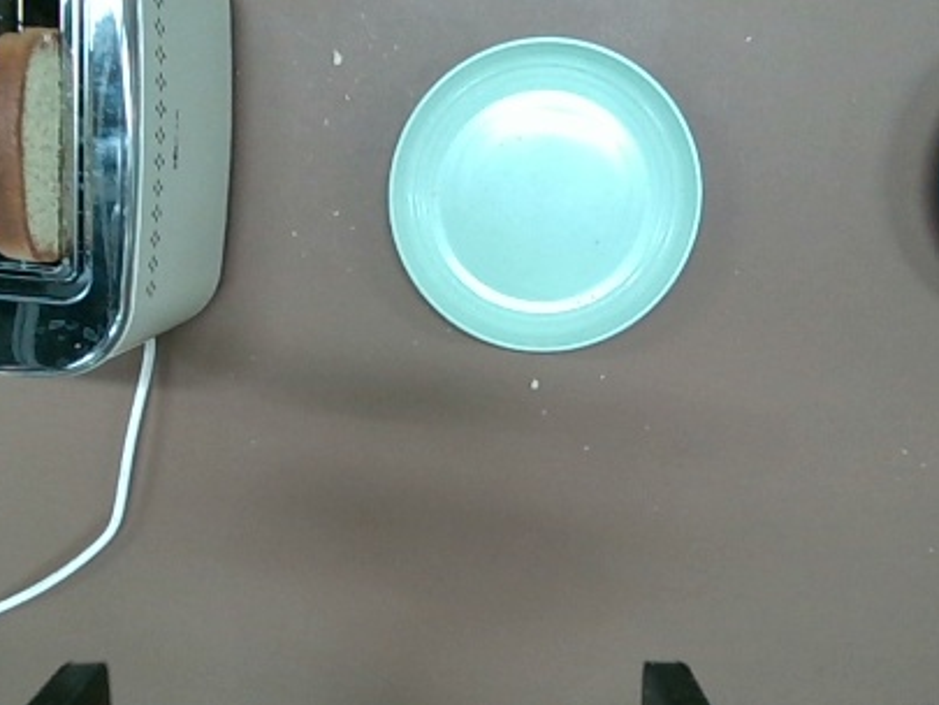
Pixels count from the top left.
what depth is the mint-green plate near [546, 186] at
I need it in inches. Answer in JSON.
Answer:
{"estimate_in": 23.1}
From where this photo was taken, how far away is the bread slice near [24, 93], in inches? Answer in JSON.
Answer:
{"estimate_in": 15.1}
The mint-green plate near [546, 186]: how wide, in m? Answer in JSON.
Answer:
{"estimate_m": 0.198}
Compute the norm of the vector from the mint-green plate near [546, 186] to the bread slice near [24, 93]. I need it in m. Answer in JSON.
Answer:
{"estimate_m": 0.321}
